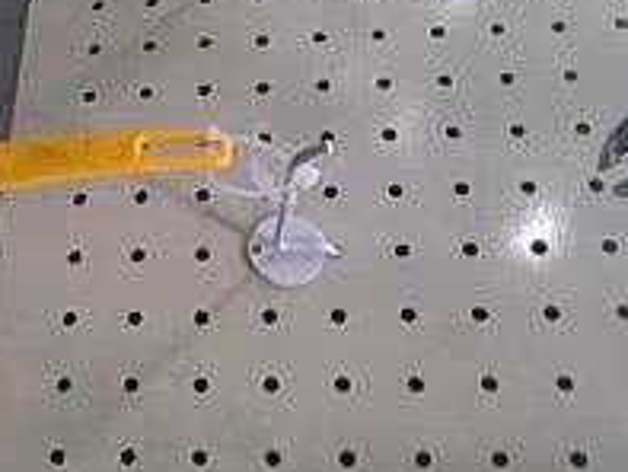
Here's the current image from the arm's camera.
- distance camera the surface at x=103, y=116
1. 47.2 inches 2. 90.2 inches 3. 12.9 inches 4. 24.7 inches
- 3.
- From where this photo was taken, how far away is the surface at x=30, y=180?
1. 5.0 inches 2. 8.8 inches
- 2.
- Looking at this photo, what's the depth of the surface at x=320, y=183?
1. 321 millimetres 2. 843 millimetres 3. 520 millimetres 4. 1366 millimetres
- 1.
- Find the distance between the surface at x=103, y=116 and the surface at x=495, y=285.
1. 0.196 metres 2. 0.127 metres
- 1.
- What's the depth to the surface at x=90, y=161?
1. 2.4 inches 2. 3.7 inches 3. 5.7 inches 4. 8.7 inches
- 4.
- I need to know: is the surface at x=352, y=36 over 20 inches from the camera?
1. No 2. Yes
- 1.
